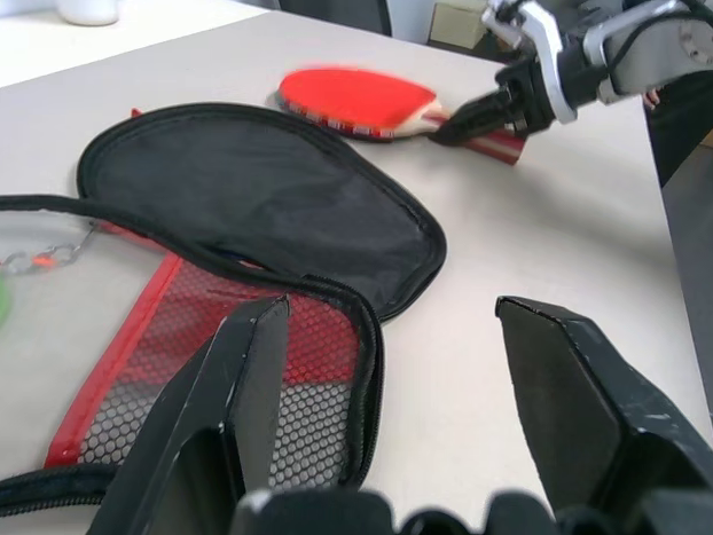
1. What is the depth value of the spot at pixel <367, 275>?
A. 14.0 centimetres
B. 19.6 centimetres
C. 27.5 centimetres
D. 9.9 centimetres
C
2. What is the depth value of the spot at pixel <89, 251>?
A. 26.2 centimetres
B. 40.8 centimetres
A
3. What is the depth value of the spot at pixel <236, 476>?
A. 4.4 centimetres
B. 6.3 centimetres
B
